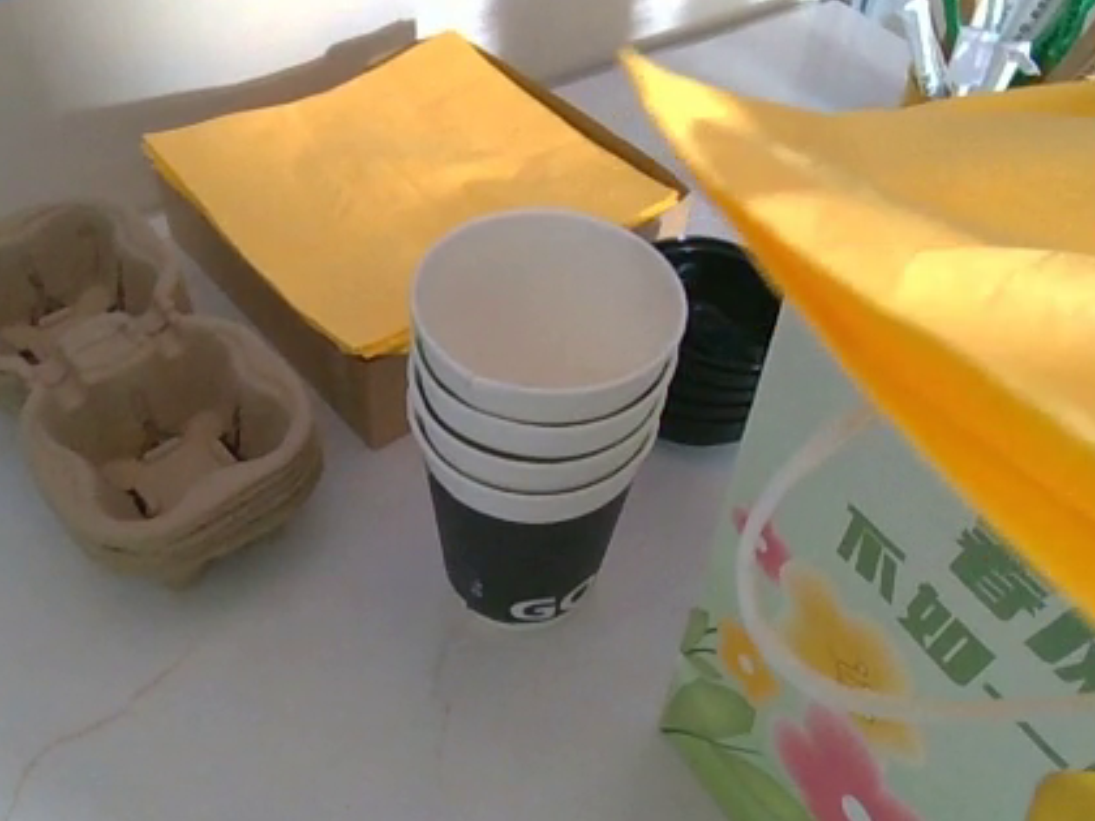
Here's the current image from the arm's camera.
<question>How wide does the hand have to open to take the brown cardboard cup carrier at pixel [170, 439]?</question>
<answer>0.091 metres.</answer>
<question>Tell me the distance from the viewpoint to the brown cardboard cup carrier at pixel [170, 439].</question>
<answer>0.449 metres.</answer>
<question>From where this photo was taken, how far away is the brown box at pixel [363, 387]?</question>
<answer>0.455 metres.</answer>
